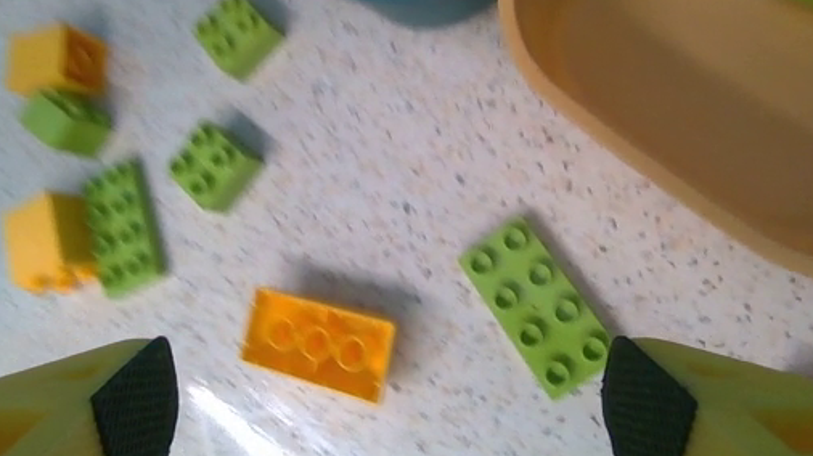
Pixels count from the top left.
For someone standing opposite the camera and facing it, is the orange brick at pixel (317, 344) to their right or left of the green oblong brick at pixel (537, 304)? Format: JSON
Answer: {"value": "right"}
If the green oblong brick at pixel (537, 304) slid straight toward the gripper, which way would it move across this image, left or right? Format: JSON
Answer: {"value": "left"}
